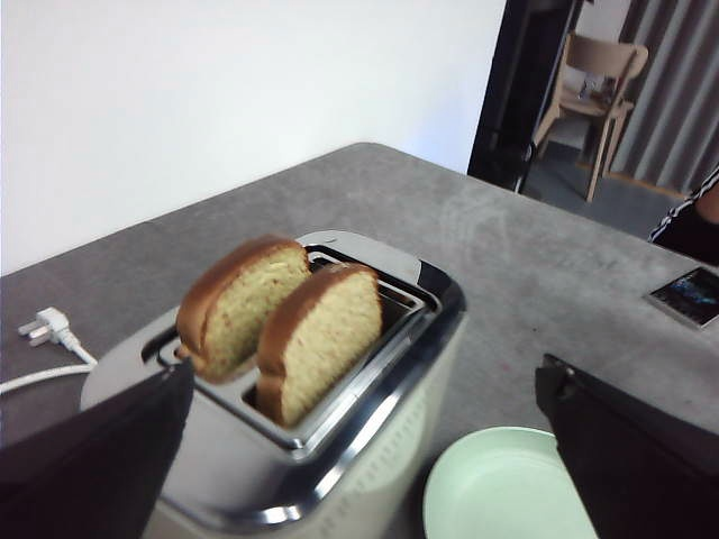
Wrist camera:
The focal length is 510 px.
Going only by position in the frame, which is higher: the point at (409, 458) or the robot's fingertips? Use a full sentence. In the frame, the robot's fingertips appear higher than the point at (409, 458).
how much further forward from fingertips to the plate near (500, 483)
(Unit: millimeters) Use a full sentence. Along the gripper's pointing direction, the plate near (500, 483) lies ahead of the fingertips by 248 mm.
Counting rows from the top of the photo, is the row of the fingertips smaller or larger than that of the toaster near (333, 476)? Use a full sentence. The row number is smaller for the fingertips.
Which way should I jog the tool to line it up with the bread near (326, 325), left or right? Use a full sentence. Relative to the gripper, the bread near (326, 325) is on the left.
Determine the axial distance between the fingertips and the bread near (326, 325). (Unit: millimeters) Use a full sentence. To be level with the bread near (326, 325), the gripper must still advance 151 mm.
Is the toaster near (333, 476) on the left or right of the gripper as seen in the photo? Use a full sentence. The toaster near (333, 476) lies to the gripper's left.
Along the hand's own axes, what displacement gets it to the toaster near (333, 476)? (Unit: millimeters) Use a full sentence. The hand-frame displacement from the fingertips to the toaster near (333, 476) is 17 mm to the left, 110 mm down and 84 mm forward.
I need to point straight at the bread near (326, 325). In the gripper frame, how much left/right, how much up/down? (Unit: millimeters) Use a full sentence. The sideways and vertical offset from the gripper's axis to the bread near (326, 325) is 24 mm to the left and 62 mm down.
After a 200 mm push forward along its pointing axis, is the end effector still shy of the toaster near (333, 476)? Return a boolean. false
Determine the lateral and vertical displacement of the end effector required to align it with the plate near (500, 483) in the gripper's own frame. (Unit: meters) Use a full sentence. To line the gripper up with the plate near (500, 483) in its own frame, it should move 0.119 m to the right and 0.268 m down.
